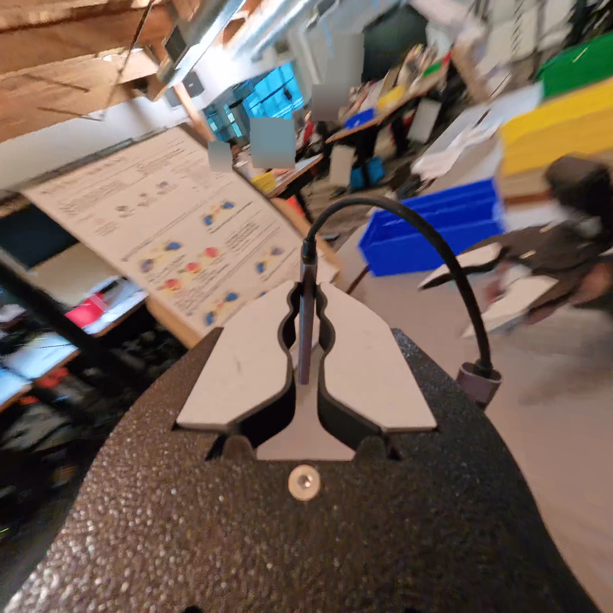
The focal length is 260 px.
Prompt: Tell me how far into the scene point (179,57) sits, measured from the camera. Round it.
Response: 4.3m

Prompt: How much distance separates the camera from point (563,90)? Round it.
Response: 1.1m

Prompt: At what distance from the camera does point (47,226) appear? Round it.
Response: 1.1m

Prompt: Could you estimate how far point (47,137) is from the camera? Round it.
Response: 4.9m

